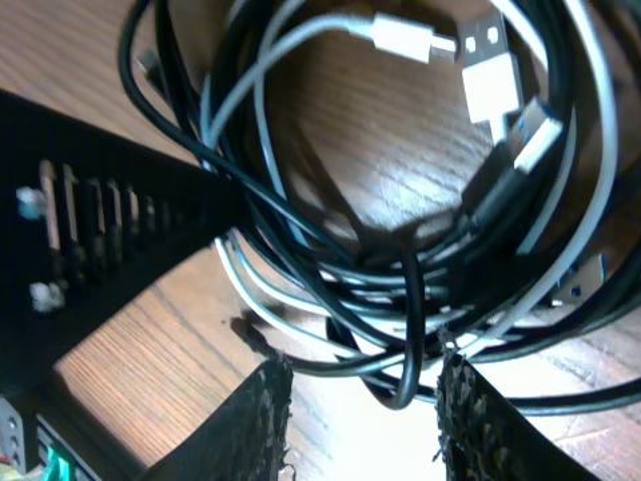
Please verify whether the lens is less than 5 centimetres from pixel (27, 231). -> No.
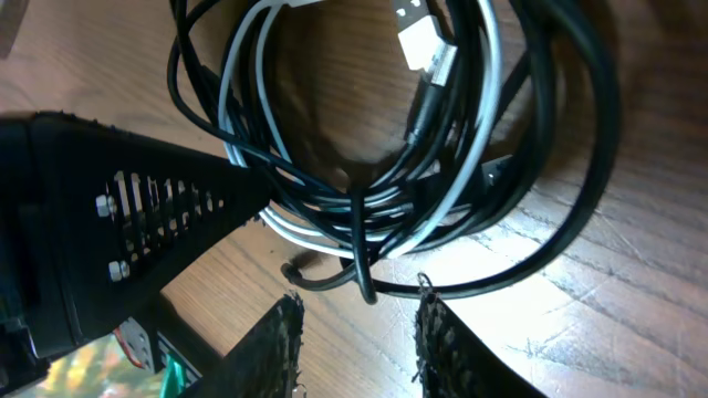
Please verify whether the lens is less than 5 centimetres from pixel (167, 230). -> No.
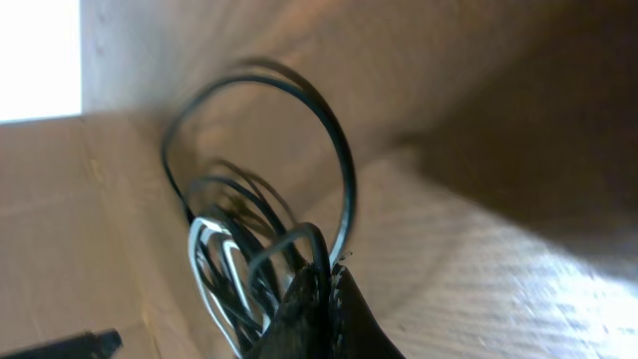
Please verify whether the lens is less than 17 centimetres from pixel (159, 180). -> No.
